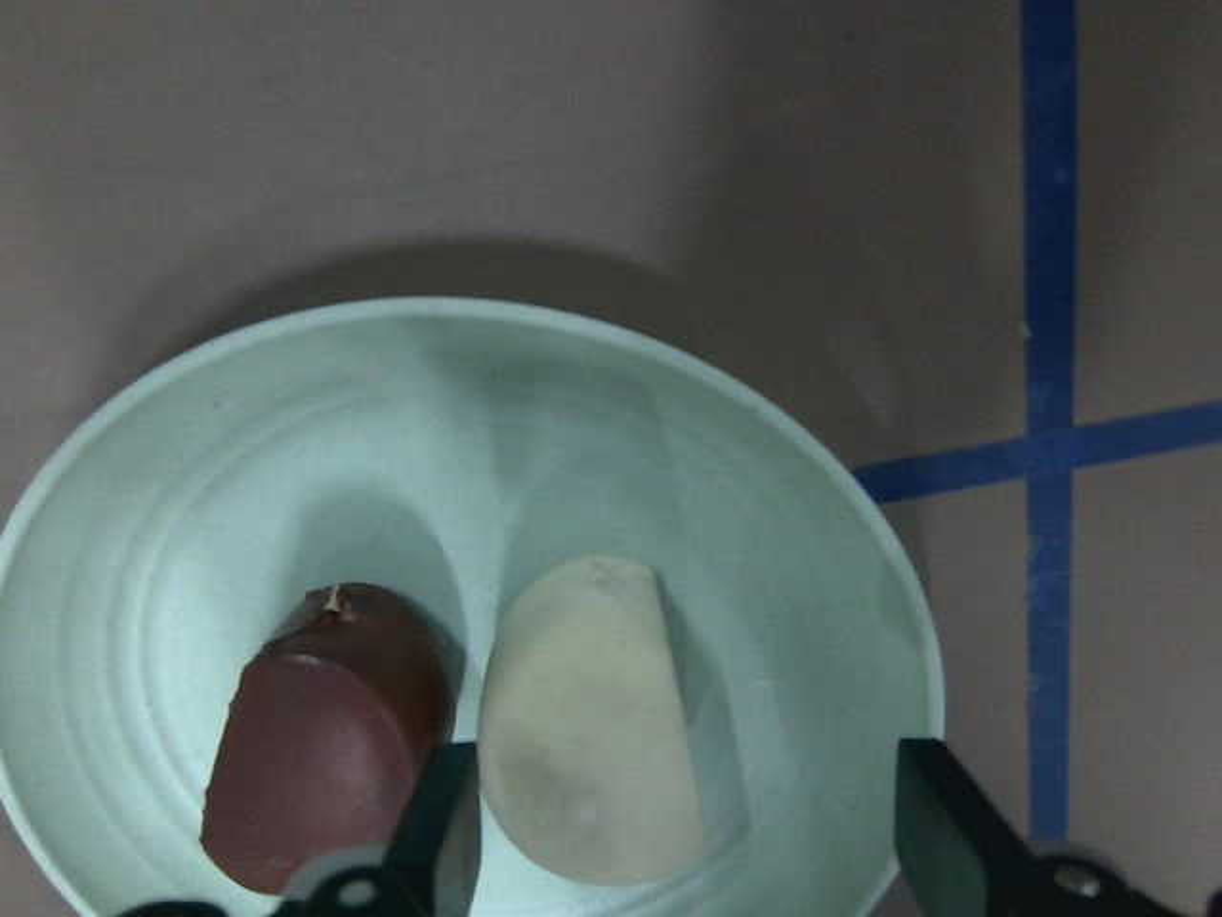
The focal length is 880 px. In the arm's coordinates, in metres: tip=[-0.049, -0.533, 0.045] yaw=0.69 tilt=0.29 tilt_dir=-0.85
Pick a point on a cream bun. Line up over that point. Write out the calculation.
Cream bun: at (583, 747)
Spot straight below the gripper: (679, 739)
Error right in the picture ≈ -0.019 m
Error up in the picture ≈ 0.002 m
Picture right, in the arm's axes = (cos(yaw), sin(yaw)) = (cos(0.69), sin(0.69)) = (0.771, 0.637)
Picture up, in the arm's axes = (-sin(yaw), cos(yaw)) = (-0.637, 0.771)
Move = error right × picture right + error up × picture up = -0.019 × (0.771, 0.637) + 0.002 × (-0.637, 0.771) = (-0.016, -0.011) m
Target = tip + move = (-0.049, -0.533) + (-0.016, -0.011) = (-0.065, -0.544) m
Distance to move = √((-0.016)² + (-0.011)²) = 0.019 m
Already lined up (within 0.02 m)? 0.019 < 0.02, so yes
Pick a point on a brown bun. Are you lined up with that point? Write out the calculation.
Brown bun: at (327, 767)
Spot straight below the gripper: (679, 739)
Error right in the picture ≈ -0.066 m
Error up in the picture ≈ -0.001 m
Picture right, in the arm's axes = (cos(yaw), sin(yaw)) = (cos(0.69), sin(0.69)) = (0.771, 0.637)
Picture up, in the arm's axes = (-sin(yaw), cos(yaw)) = (-0.637, 0.771)
Move = error right × picture right + error up × picture up = -0.066 × (0.771, 0.637) + (-0.001) × (-0.637, 0.771) = (-0.050, -0.043) m
Target = tip + move = (-0.049, -0.533) + (-0.050, -0.043) = (-0.099, -0.576) m
Distance to move = √((-0.050)² + (-0.043)²) = 0.066 m
Lined up (within 0.02 m)? 0.066 ≥ 0.02, so no
